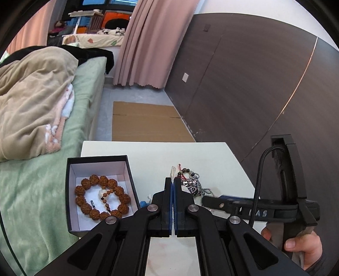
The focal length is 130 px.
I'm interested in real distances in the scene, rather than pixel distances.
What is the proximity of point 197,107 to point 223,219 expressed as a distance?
3.738 ft

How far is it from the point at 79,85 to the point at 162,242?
646mm

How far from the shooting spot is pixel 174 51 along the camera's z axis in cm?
135.1

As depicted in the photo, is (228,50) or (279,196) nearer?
(279,196)

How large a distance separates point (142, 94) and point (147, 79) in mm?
223

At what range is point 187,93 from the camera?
4.204ft

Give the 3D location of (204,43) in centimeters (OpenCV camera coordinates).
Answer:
(32.9, -90.8, 101.3)

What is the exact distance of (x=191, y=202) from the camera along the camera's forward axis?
0.086 meters

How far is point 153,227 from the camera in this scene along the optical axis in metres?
0.064

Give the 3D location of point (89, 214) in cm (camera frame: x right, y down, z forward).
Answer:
(-12.3, 11.4, 15.3)

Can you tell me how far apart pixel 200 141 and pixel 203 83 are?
1.661 ft

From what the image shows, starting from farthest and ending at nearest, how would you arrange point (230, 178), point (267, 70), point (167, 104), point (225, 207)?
point (167, 104)
point (267, 70)
point (230, 178)
point (225, 207)

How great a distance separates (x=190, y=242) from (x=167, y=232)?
179 millimetres

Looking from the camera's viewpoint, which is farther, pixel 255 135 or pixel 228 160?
pixel 255 135

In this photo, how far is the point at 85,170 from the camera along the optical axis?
0.636 ft

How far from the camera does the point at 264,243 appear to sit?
37mm

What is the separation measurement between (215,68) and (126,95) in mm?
963

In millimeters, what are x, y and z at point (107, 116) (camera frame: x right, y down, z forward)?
(-525, -187, 1045)

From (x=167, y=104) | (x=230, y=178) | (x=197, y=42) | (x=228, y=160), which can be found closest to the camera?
(x=230, y=178)

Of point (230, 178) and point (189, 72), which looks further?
point (189, 72)

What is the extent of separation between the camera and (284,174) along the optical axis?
119 millimetres

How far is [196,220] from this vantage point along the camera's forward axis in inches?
2.65

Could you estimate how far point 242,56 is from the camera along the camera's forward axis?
67.6 cm
